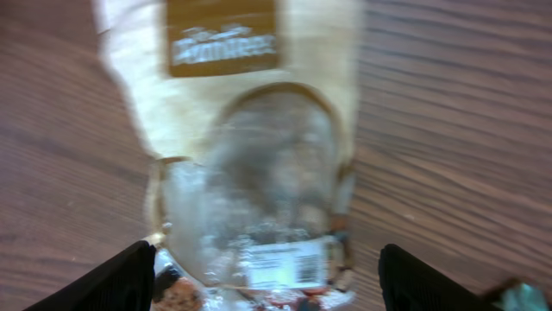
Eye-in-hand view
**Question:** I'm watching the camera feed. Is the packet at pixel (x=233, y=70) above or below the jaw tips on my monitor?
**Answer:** above

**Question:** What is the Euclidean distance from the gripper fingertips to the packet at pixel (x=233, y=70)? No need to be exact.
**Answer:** 10 cm

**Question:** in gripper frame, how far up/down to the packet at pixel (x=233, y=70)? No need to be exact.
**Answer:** 5 cm up

